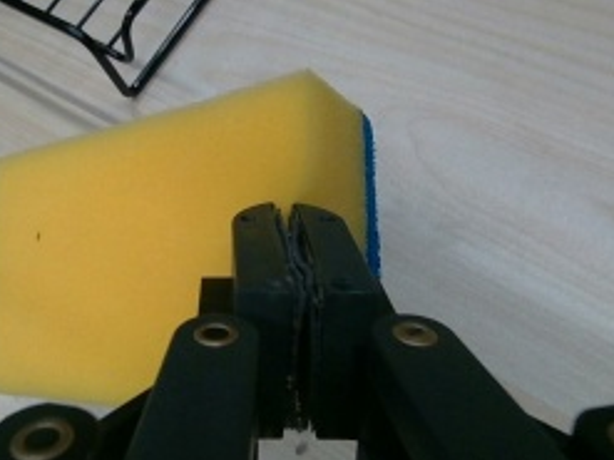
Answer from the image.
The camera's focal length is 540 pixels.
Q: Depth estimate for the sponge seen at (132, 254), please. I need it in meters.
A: In camera coordinates, the sponge seen at (132, 254) has a depth of 0.144 m.
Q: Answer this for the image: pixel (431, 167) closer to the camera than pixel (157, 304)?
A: Nope.
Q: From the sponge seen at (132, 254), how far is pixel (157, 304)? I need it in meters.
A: The Euclidean distance from the sponge seen at (132, 254) to pixel (157, 304) measures 0.019 m.
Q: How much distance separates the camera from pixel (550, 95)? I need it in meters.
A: In camera coordinates, pixel (550, 95) has a depth of 0.210 m.
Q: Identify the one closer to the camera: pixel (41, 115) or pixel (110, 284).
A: Checking pixel (41, 115) against pixel (110, 284), the one with less depth is pixel (110, 284).
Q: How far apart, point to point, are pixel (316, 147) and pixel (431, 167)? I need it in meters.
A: The 3D distance between pixel (316, 147) and pixel (431, 167) comes to 0.084 m.
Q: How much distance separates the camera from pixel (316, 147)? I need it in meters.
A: The camera sees pixel (316, 147) at a depth of 0.132 m.
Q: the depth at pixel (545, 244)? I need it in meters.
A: Looking through the camera, pixel (545, 244) is about 0.192 m away.
